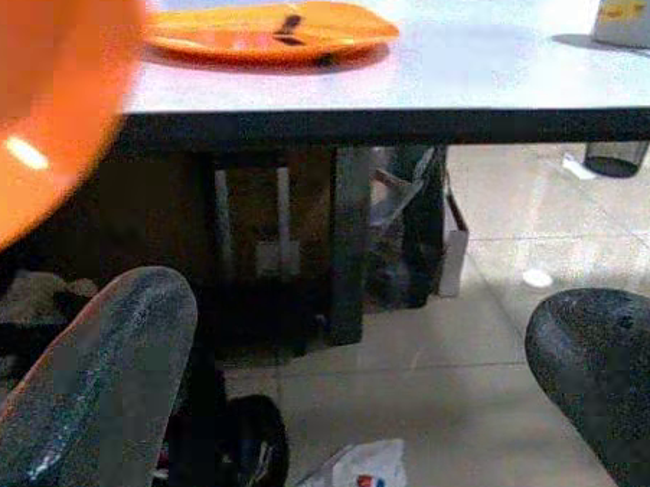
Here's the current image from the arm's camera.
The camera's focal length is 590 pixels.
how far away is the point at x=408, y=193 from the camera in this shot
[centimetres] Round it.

128

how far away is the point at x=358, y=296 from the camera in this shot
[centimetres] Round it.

126

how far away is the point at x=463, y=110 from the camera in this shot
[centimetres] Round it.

34

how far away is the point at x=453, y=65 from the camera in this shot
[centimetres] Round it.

46

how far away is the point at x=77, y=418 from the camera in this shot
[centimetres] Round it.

6

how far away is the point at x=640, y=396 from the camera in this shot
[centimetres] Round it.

8

